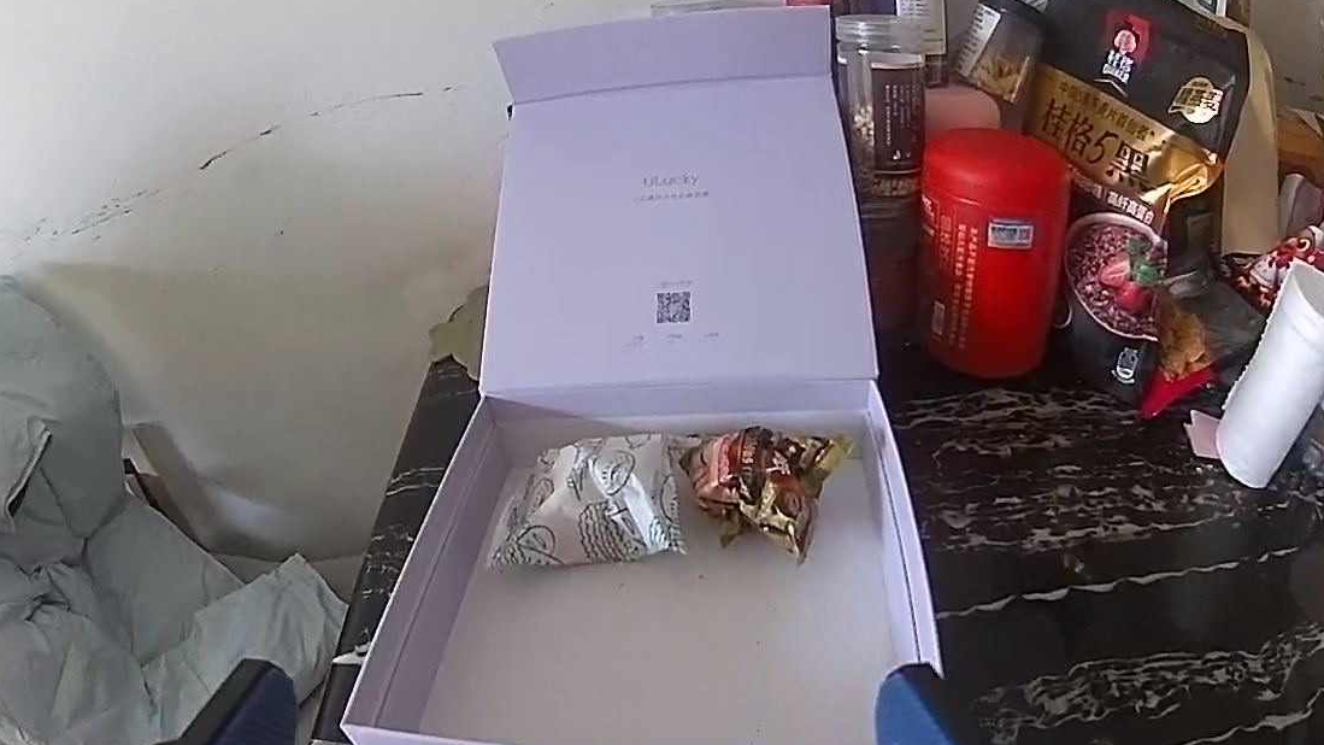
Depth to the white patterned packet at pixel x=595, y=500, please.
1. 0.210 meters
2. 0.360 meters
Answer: 2.
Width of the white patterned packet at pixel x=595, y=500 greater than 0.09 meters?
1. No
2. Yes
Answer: 1.
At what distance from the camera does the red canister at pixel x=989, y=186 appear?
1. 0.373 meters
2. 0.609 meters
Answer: 1.
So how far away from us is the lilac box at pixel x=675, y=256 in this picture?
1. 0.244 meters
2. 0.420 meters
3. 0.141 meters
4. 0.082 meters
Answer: 2.
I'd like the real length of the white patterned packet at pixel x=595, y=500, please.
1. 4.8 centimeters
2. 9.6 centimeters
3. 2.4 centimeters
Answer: 2.
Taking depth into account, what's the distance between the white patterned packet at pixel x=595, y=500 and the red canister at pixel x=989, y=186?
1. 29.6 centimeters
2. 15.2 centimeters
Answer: 1.
